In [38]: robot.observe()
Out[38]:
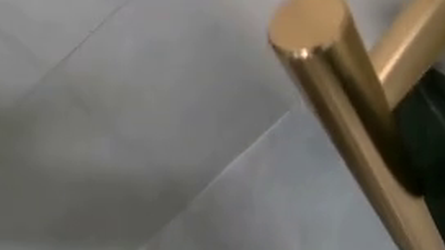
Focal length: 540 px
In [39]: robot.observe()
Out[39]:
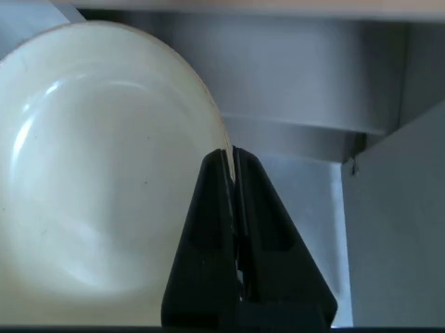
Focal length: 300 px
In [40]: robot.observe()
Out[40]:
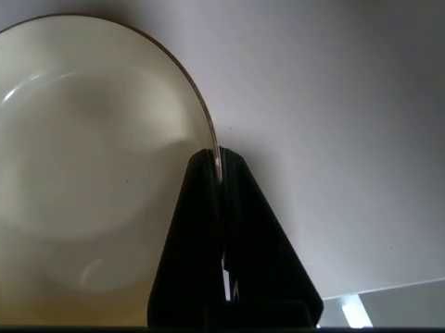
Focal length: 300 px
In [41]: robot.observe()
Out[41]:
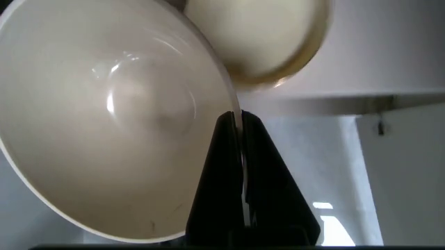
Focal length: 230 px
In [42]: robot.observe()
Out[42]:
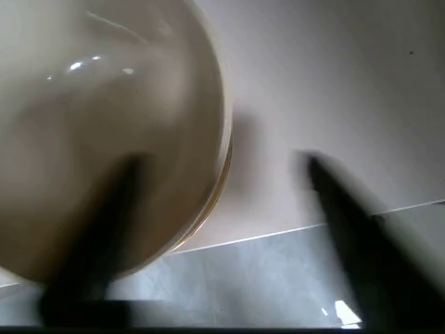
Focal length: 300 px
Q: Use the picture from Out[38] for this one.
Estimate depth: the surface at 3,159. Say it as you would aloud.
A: twenty-six inches
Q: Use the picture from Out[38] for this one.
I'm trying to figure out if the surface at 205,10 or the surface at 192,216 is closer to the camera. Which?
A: the surface at 205,10
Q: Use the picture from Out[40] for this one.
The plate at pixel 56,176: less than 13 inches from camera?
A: yes
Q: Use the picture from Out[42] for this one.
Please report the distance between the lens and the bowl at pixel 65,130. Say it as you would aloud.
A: six inches
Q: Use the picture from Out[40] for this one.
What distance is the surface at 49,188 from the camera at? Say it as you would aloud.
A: six inches
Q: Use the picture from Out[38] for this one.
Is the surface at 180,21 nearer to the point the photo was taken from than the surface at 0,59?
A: no
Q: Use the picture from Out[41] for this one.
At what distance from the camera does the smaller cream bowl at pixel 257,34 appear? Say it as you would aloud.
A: ten inches
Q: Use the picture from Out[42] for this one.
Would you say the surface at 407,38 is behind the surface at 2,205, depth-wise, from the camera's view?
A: yes
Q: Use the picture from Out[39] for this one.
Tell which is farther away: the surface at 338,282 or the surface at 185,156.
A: the surface at 338,282
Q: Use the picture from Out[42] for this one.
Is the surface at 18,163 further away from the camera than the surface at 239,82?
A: no
